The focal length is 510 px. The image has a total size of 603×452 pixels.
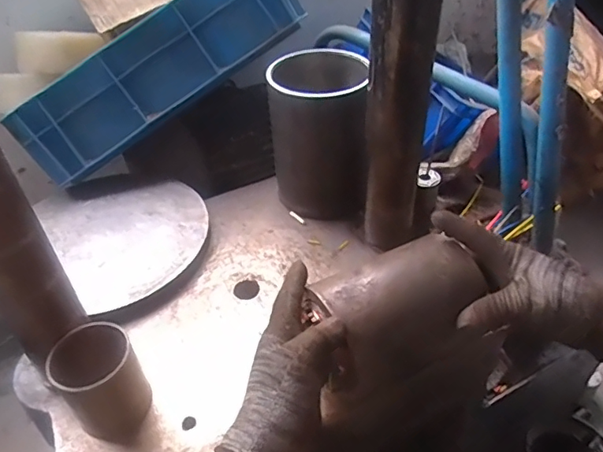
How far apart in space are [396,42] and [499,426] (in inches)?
26.82

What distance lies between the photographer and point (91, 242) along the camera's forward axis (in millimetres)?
645

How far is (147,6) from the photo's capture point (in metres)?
0.688

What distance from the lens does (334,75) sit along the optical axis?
26.11 inches

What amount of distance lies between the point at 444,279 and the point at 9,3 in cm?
80.7

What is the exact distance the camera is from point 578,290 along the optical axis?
1.345 feet

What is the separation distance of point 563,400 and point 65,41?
1.039 m

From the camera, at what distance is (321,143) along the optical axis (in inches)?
23.90

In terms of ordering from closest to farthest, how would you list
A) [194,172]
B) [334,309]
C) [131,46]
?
[334,309], [131,46], [194,172]

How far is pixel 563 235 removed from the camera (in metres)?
1.296

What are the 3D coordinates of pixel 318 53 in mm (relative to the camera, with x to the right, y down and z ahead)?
(22, -222, 651)

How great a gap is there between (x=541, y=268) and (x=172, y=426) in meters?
0.364

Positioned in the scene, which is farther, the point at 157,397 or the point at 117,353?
the point at 157,397

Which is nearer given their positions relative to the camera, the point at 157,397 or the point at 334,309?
the point at 334,309

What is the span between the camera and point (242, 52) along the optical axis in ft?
2.356

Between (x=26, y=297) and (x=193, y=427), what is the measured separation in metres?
0.192

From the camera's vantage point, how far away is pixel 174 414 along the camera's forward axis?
1.600 feet

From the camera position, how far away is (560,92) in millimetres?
545

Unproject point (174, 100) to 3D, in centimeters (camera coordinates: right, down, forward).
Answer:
(-17.8, -17.7, 71.2)

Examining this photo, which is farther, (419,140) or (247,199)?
(247,199)

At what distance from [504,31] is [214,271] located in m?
0.444

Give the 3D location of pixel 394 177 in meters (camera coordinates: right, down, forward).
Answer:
(0.107, -0.056, 0.583)

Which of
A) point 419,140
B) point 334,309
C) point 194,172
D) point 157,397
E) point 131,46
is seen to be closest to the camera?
point 334,309
